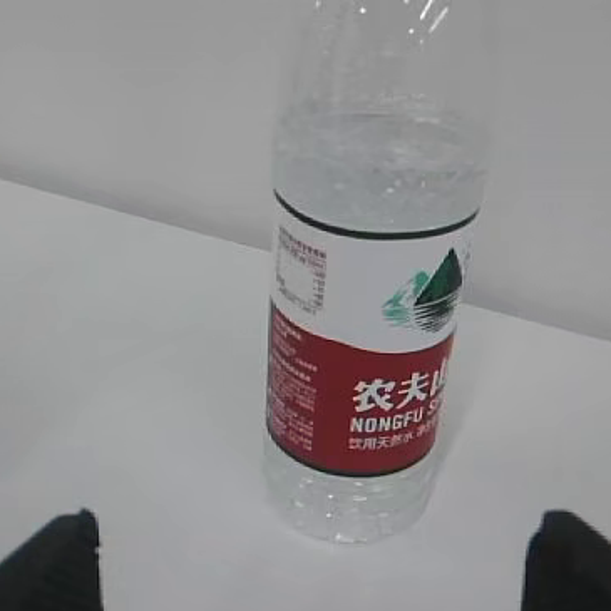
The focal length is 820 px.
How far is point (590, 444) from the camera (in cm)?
35.2
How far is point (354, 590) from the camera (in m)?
0.28
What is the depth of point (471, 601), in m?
0.28
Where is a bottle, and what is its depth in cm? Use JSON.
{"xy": [382, 129], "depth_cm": 22.6}
